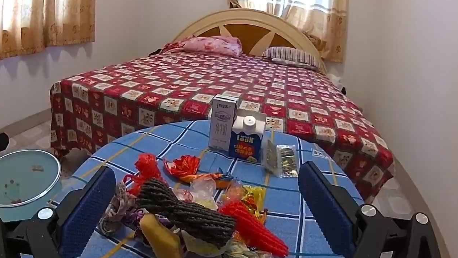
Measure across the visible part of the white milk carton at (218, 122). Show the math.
True size ≈ 5.3 cm
Endpoints: (210, 120), (232, 125)
Size in the image = √((232 - 210)² + (125 - 120)²) = 23 px
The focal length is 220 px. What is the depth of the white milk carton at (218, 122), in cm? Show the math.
Distance = focal length · true size / size in the image = 220 · 5.3 / 23 = 50.7 cm
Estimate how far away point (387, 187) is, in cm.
121.4
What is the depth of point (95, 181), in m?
0.088
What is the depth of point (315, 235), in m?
0.280
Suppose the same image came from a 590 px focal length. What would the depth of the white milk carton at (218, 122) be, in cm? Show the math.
Distance = focal length · true size / size in the image = 590 · 5.3 / 23 = 136.0 cm
